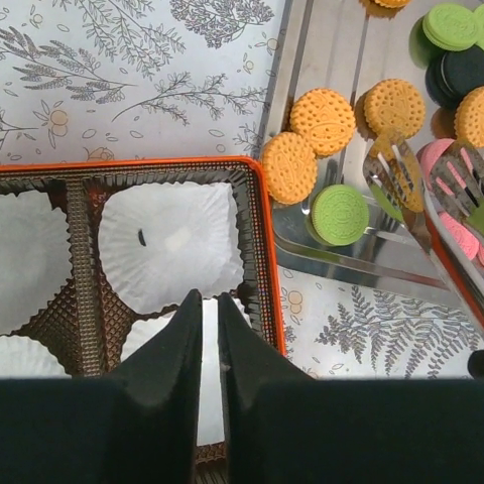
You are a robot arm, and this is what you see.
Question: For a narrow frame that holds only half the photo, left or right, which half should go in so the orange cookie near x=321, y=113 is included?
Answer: right

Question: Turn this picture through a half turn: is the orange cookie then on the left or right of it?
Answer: left

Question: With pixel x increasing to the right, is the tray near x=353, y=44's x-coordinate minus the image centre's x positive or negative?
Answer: positive

